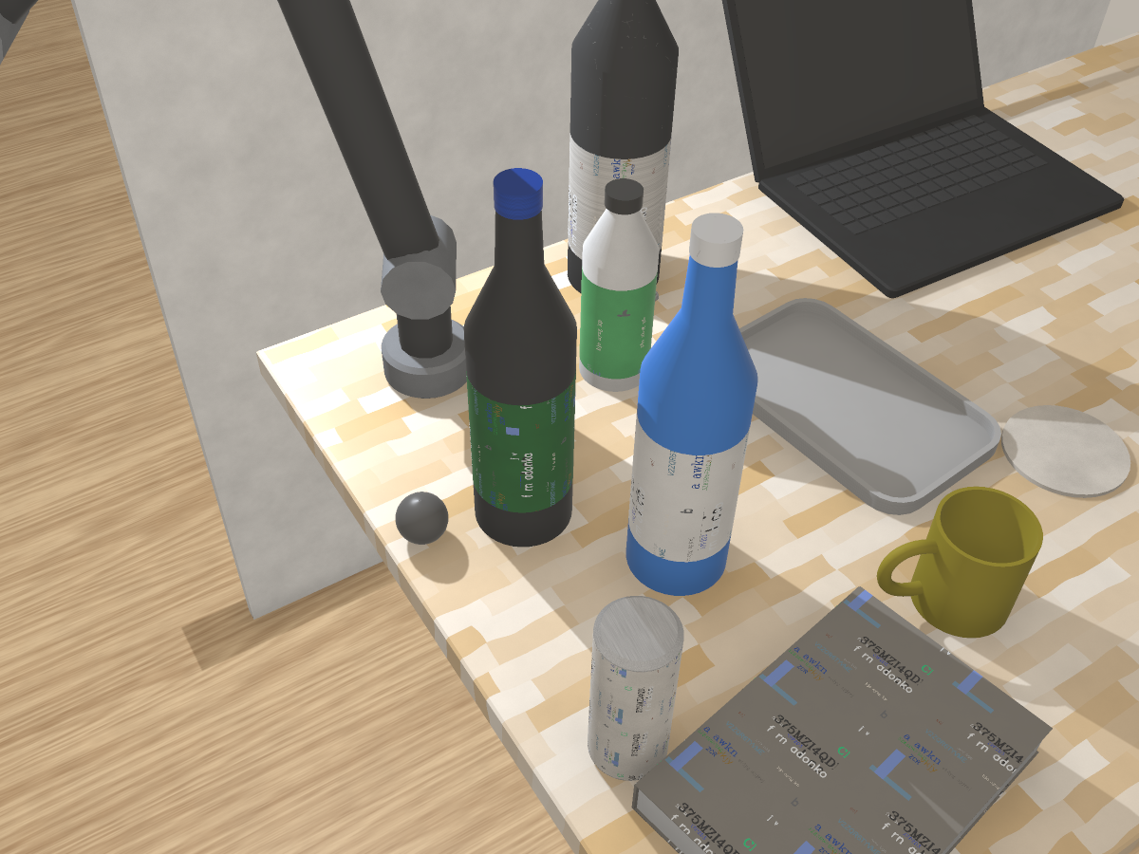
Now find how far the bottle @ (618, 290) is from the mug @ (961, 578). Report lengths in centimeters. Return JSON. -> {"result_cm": 33.9}
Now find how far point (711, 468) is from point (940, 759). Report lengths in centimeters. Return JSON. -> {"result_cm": 23.2}
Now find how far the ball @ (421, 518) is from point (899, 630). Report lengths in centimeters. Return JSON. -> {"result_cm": 34.8}
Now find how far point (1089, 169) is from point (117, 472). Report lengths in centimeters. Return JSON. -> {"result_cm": 157.2}
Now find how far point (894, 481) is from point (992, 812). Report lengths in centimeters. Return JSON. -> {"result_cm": 28.1}
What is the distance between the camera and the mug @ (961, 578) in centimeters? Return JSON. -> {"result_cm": 81.8}
